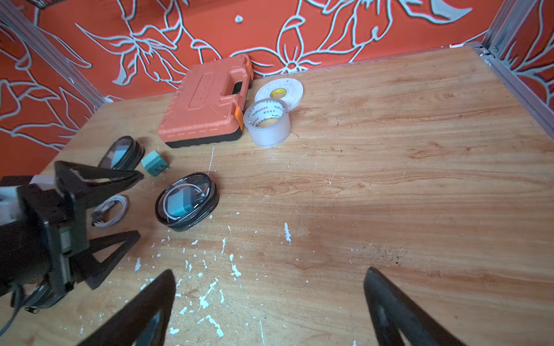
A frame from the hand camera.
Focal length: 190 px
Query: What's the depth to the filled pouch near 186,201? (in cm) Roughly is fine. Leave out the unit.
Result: 33
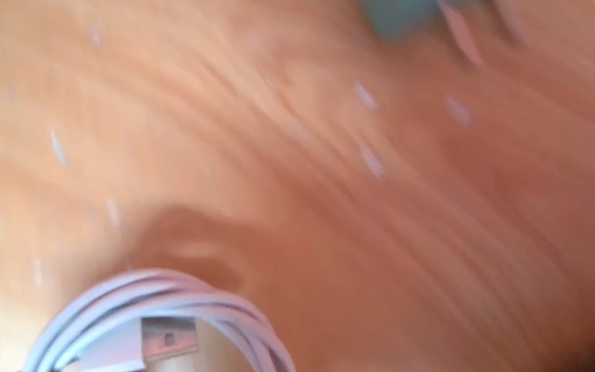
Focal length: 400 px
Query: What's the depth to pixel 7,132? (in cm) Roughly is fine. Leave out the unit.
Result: 12
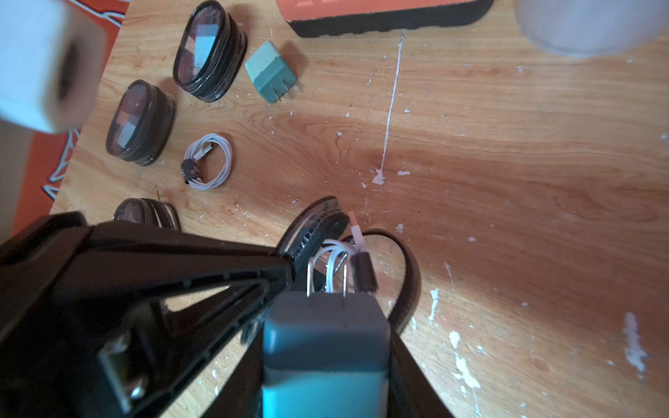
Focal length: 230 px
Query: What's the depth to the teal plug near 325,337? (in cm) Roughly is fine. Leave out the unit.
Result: 7
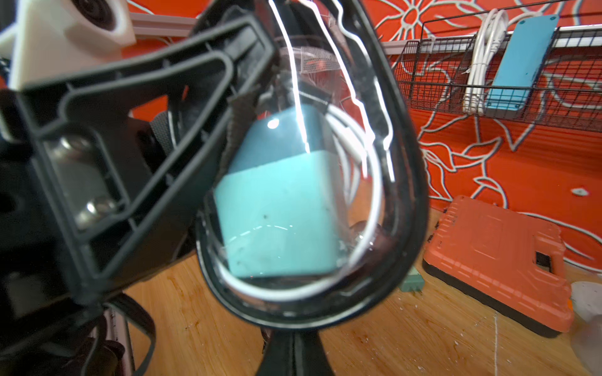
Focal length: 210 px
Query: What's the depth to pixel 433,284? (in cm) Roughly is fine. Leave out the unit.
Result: 40
